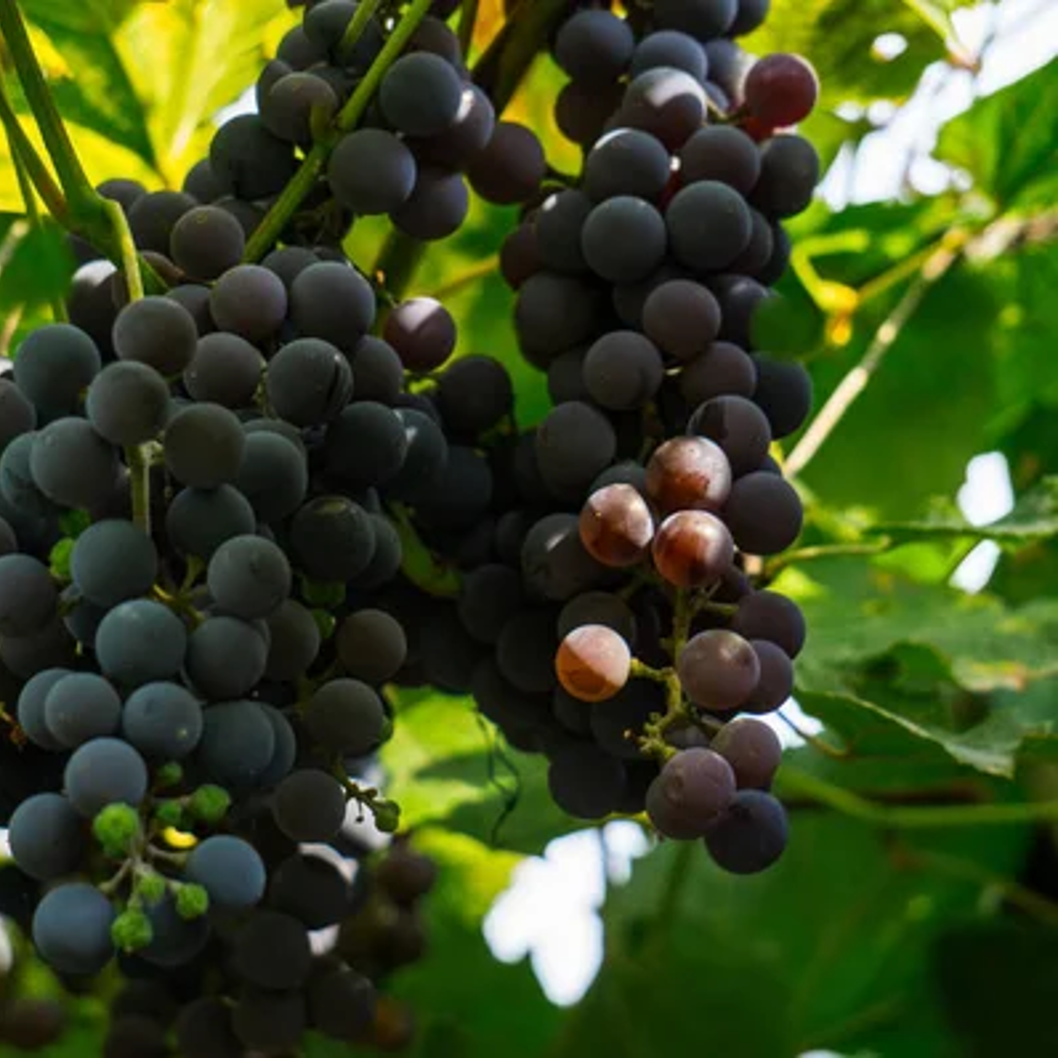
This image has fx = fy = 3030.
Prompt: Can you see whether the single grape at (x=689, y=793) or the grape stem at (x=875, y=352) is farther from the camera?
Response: That's the grape stem.

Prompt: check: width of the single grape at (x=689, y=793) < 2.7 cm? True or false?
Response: true

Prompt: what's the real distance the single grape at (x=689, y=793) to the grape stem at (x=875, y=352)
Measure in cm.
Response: Roughly 19.9 cm.

